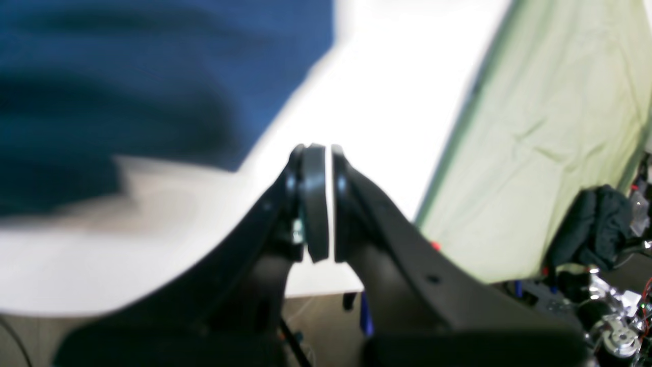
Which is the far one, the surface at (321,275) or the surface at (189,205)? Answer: The surface at (321,275) is farther.
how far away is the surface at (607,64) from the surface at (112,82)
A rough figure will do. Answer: Straight line: 0.66 m.
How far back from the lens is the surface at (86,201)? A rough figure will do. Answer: 0.14 m or so.
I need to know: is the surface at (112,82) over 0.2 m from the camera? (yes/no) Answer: No
